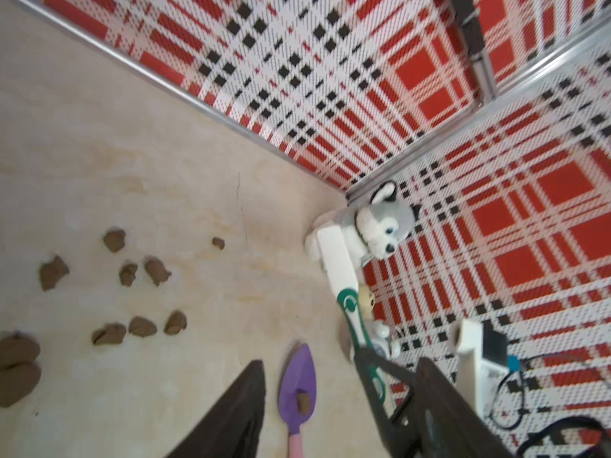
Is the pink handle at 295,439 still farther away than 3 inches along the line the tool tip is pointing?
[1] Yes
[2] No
1

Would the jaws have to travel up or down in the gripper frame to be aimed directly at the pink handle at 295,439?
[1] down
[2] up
1

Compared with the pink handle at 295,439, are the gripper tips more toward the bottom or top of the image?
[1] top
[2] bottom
1

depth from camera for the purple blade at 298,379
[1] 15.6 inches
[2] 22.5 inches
1

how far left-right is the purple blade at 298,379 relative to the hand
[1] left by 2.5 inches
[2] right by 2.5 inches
1

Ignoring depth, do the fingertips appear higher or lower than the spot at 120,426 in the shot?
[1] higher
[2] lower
1

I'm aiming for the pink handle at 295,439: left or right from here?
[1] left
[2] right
1

